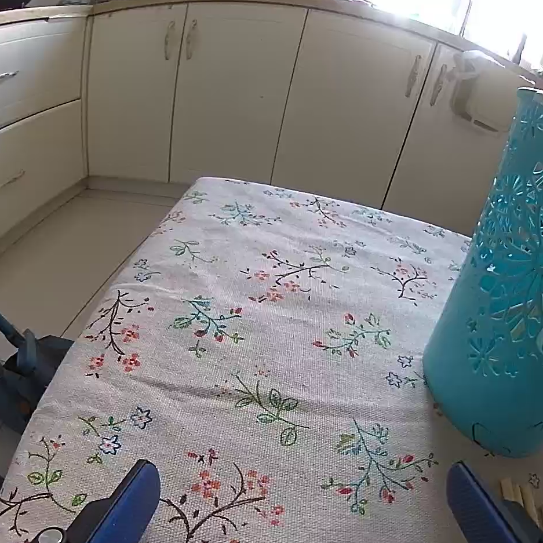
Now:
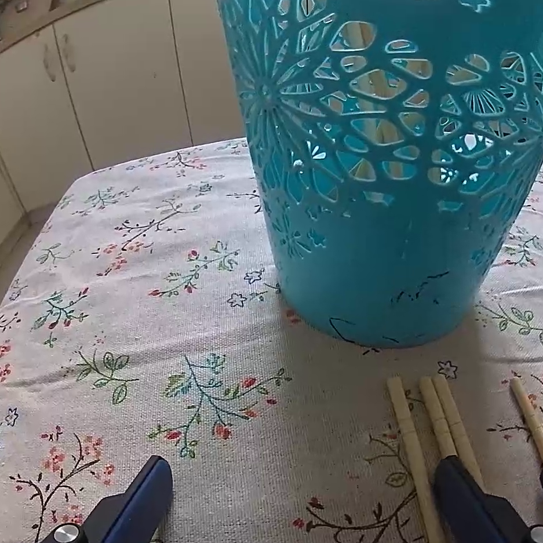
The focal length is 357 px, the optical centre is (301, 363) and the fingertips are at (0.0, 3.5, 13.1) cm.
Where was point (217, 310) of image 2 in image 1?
[378, 384]
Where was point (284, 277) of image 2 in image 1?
[446, 378]
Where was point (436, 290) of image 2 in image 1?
out of view
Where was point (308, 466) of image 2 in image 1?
[447, 535]
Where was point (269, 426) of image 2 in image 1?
[422, 499]
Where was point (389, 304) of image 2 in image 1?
[526, 427]
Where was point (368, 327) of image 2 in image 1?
[499, 437]
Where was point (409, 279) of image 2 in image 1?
out of view
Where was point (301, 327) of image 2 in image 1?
[443, 420]
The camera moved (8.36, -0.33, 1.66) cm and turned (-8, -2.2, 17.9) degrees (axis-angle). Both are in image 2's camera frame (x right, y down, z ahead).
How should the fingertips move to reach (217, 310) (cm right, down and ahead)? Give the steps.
In image 1: (378, 384)
Lens distortion: small
Corrected for the turn = (378, 384) rotated by (8, 2.2, -17.9) degrees = (388, 308)
Shift in x = 388 - 217 = 171 px
Pixels from centre = 388 - 301 = 87 px
Depth = (focal length * move right - pixels from centre * move ahead) / shift = (357 * 8.36 - 87 * 1.66) / 171 = (2984.52 - 144.42) / 171 = 2840.1 / 171 = 16.6 cm
Right of the camera = (x - centre x) * depth / focal length = (217 - 301) * 16.6 / 357 = -3.9 cm
Down from the camera = (y - centre y) * depth / focal length = (310 - 363) * 16.6 / 357 = -2.5 cm
From the fingertips = (right, down, depth) - fingertips = (-3.9, -2.5, 16.6) - (0.0, 3.5, 13.1) = (-3.9, -6.0, 3.5) cm
Is that point where the fingertips would close? no
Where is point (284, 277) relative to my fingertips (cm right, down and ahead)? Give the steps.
In image 1: (446, 378)
Lens distortion: small
Corrected for the turn = (446, 378) rotated by (8, 2.2, -17.9) degrees = (454, 280)
Shift in x = 454 - 284 = 170 px
Pixels from centre = 454 - 301 = 153 px
Depth = (focal length * move right - pixels from centre * move ahead) / shift = (357 * 8.36 - 153 * 1.66) / 170 = (2984.52 - 253.98) / 170 = 2730.54 / 170 = 16.1 cm
Right of the camera = (x - centre x) * depth / focal length = (284 - 301) * 16.1 / 357 = -0.8 cm
Down from the camera = (y - centre y) * depth / focal length = (277 - 363) * 16.1 / 357 = -3.9 cm
From the fingertips = (right, down, depth) - fingertips = (-0.8, -3.9, 16.1) - (0.0, 3.5, 13.1) = (-0.8, -7.4, 3.0) cm
Is that point where the fingertips would close? no
